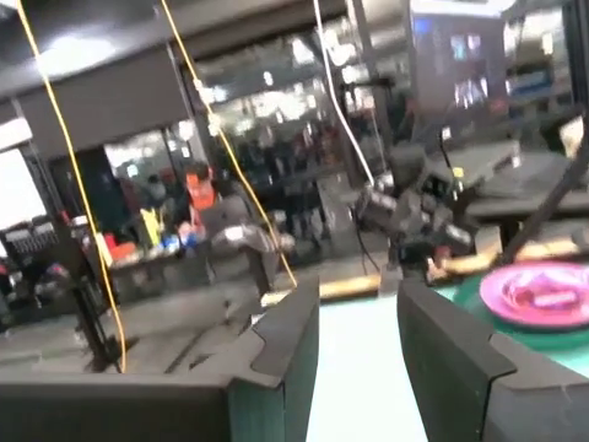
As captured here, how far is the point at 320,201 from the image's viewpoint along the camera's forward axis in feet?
11.20

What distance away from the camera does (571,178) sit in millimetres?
663

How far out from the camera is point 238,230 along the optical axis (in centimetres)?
227.6

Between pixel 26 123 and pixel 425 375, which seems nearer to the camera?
pixel 425 375

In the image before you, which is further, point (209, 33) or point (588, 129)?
point (209, 33)

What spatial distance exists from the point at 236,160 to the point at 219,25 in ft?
3.34

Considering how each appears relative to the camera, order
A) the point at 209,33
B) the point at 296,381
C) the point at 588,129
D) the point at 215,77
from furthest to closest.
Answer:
the point at 215,77 → the point at 209,33 → the point at 588,129 → the point at 296,381

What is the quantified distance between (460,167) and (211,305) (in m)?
2.59

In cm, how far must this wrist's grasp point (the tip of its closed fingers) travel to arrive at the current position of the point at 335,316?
70.1

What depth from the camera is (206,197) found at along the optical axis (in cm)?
254.8

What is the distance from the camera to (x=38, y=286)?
7.808 ft

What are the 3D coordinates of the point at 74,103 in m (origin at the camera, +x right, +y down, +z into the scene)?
(-1.713, -0.914, 3.204)

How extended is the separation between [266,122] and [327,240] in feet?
3.69

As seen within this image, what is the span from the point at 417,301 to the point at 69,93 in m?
3.71

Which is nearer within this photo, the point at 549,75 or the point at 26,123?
the point at 549,75

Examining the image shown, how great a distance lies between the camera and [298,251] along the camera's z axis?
11.644ft

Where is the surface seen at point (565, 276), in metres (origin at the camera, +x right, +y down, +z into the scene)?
(0.444, 0.091, 0.618)

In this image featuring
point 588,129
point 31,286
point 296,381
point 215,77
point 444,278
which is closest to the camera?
point 296,381

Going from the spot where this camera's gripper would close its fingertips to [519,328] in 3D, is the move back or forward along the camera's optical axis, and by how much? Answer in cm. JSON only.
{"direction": "forward", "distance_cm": 43.7}

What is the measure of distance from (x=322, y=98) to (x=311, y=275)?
1.43 meters

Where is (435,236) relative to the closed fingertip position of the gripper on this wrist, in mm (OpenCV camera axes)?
(199, 3, 489)

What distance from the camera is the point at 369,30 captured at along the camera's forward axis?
2856mm

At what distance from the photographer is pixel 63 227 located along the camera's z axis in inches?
86.90

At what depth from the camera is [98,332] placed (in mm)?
2922

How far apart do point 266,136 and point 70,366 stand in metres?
2.32

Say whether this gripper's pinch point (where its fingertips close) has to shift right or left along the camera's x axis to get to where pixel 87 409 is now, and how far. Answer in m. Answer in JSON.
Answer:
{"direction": "left", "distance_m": 0.036}

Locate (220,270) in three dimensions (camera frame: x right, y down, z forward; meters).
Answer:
(-0.535, 0.362, 2.934)
